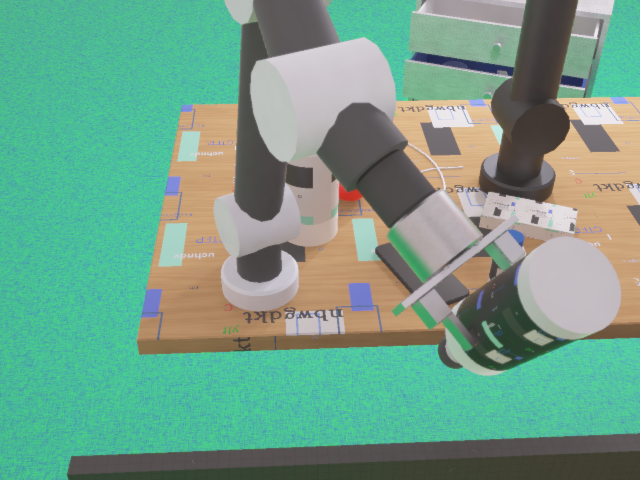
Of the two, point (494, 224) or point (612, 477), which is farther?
point (494, 224)

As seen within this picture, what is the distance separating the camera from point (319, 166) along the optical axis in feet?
3.406

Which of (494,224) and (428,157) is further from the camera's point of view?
(428,157)

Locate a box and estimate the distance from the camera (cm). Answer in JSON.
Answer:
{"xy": [530, 216], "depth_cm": 114.5}

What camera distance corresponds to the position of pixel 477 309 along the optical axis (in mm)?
536

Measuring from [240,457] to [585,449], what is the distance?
0.323 meters

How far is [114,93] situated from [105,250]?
1.160 m

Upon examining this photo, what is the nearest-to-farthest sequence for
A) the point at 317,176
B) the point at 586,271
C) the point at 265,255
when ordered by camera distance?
the point at 586,271 < the point at 265,255 < the point at 317,176

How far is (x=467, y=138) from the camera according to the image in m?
1.381

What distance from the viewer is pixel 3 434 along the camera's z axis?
1.891 metres

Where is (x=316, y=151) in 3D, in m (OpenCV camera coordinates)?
(-0.003, -0.068, 0.582)

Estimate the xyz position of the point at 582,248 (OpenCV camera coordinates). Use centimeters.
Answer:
(16.9, 0.5, 48.5)

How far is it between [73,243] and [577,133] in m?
1.726

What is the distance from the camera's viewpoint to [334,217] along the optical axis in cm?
111.6

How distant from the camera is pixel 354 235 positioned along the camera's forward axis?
114.3cm

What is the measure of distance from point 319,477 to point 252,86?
36.3 cm

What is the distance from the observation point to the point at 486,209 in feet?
3.802

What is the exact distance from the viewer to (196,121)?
4.665 feet
